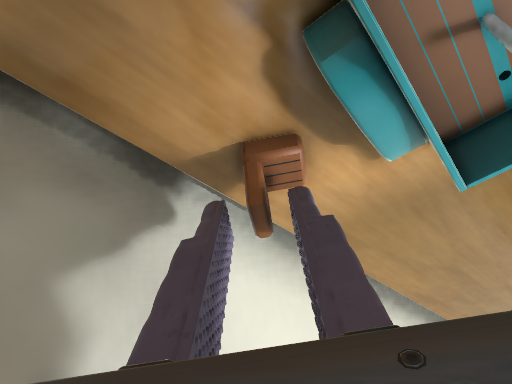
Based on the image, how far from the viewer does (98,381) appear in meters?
0.076

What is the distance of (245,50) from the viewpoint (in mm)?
175

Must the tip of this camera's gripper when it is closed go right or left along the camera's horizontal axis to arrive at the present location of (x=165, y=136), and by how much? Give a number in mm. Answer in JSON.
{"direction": "left", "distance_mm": 51}

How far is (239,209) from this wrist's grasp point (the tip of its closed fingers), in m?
0.086

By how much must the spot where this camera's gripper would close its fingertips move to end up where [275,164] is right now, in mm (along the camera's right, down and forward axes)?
(8, -27, 0)

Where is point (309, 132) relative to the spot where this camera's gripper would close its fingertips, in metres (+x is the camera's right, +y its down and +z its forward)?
(0.028, -0.045, 0.006)

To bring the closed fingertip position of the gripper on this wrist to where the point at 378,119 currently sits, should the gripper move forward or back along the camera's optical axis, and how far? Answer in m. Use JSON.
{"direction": "back", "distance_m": 0.038}

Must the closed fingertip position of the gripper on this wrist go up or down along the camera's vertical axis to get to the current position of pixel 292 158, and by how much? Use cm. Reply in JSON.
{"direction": "up", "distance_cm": 3.0}

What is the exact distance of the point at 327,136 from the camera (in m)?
0.218

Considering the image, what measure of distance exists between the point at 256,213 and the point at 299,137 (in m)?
0.052

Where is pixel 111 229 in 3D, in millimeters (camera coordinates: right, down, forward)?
(-74, 19, 196)

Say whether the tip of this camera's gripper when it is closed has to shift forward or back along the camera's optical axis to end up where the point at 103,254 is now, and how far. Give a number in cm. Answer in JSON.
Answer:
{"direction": "back", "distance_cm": 2.3}

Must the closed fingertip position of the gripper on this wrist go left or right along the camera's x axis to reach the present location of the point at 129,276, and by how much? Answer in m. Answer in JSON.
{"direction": "left", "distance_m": 0.065}

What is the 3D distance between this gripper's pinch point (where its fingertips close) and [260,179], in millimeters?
23

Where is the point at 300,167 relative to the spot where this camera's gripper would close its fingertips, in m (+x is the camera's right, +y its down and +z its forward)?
(0.022, -0.026, 0.004)

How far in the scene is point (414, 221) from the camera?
0.288 meters

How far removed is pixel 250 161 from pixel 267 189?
2.7 centimetres

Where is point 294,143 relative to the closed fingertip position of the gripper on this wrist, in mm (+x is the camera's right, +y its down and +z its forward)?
(18, -38, -3)

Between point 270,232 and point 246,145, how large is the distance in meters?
0.049

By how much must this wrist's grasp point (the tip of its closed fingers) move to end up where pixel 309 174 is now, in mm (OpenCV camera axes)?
(31, -23, 32)
